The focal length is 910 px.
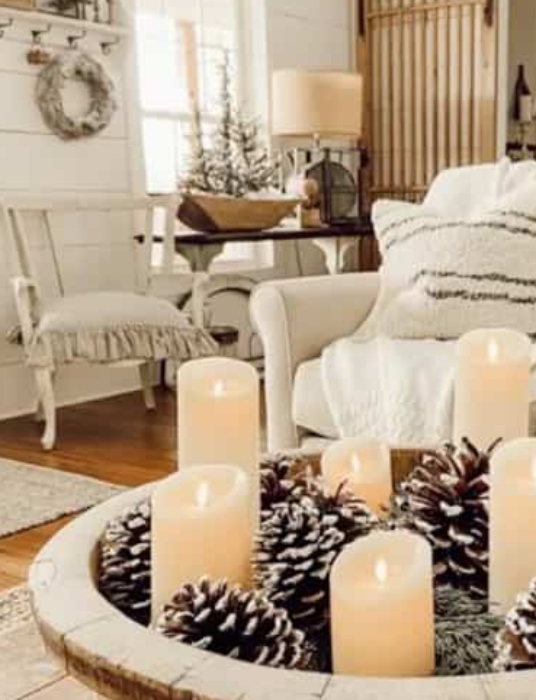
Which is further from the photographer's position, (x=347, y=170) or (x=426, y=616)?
(x=347, y=170)

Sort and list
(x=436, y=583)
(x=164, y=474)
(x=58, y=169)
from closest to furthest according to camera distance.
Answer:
(x=436, y=583)
(x=164, y=474)
(x=58, y=169)

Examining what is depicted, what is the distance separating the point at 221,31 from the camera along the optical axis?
461 centimetres

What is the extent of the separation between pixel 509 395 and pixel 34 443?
2.68 metres

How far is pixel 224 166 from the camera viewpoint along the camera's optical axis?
4155 mm

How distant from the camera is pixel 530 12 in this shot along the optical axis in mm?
5885

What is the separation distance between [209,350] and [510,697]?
306 centimetres

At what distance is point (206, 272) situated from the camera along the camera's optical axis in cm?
378

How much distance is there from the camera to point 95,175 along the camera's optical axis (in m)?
3.93

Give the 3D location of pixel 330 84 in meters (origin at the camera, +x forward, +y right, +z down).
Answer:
(4.25, 0.30, -1.24)

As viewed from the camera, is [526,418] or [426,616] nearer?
[426,616]

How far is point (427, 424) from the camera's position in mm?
1764

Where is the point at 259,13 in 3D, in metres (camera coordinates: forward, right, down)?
(4.69, -0.04, -1.72)

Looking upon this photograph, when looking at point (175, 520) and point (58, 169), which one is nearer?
point (175, 520)

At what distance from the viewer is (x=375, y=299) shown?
2203mm

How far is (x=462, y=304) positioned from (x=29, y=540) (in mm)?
1224

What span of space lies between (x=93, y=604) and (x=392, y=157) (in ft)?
15.8

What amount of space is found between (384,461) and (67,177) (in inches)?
126

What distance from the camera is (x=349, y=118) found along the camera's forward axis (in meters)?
4.33

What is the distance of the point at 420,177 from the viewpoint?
506 cm

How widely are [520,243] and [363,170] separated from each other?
327 cm

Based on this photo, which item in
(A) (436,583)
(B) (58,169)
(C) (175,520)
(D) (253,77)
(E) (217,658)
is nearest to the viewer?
(E) (217,658)

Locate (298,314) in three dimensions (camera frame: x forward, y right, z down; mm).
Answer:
(2058, 71, -80)
